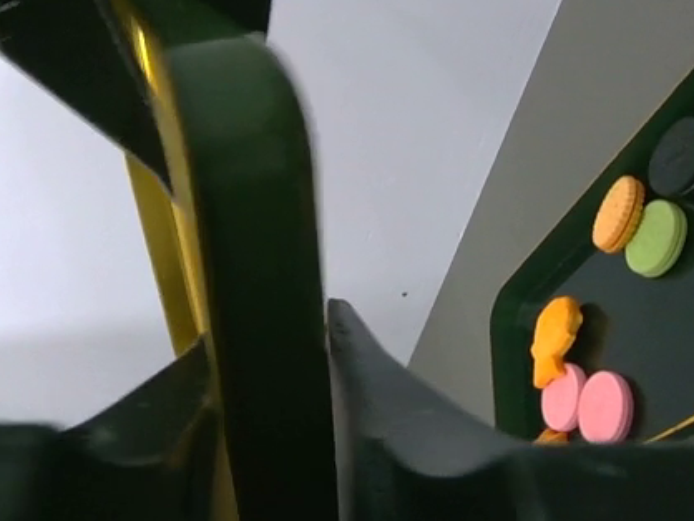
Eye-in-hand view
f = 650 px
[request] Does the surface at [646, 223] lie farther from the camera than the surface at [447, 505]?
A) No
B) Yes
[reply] B
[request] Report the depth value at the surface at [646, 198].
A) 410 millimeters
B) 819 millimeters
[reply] A
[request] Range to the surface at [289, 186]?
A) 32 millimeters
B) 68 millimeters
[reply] B
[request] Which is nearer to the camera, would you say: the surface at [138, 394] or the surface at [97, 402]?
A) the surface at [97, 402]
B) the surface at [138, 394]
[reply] B
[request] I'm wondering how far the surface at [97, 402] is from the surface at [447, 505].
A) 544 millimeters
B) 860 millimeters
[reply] B
